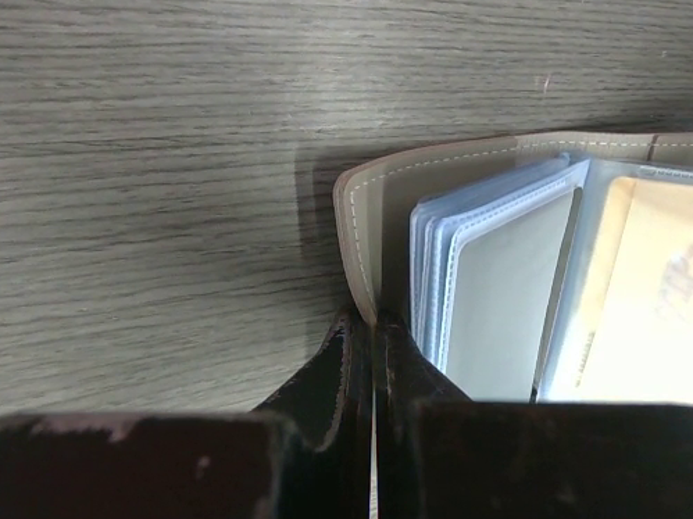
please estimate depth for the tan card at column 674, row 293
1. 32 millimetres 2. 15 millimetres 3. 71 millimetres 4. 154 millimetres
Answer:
4
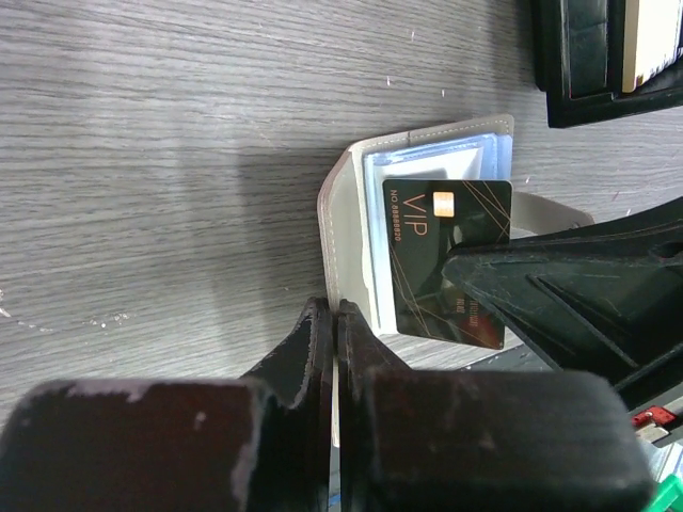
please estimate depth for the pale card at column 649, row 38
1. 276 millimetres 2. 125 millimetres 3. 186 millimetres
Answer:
3
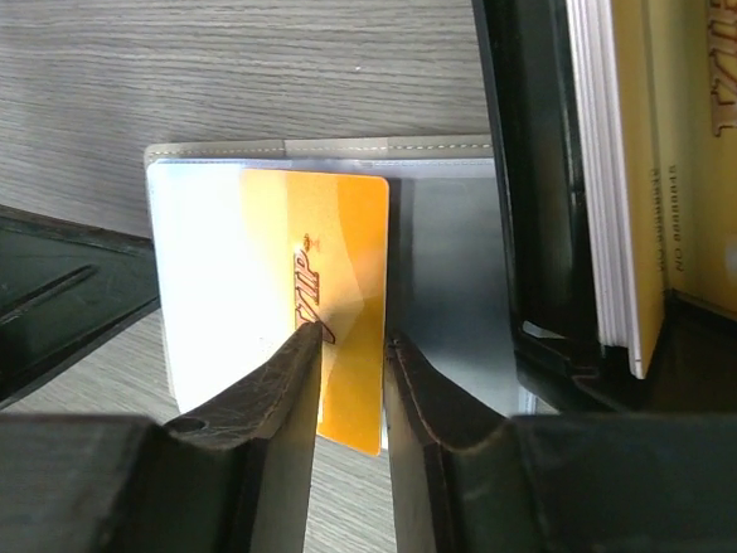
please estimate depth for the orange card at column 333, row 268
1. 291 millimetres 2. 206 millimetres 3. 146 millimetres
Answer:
3
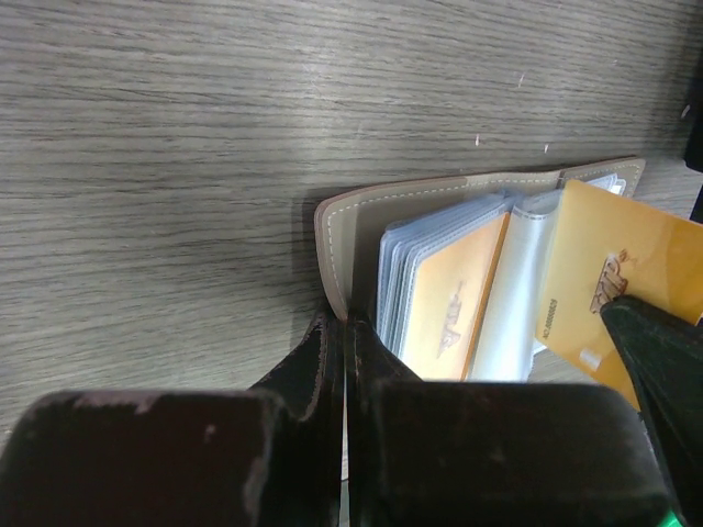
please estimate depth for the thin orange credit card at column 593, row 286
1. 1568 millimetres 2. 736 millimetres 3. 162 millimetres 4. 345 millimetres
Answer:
3
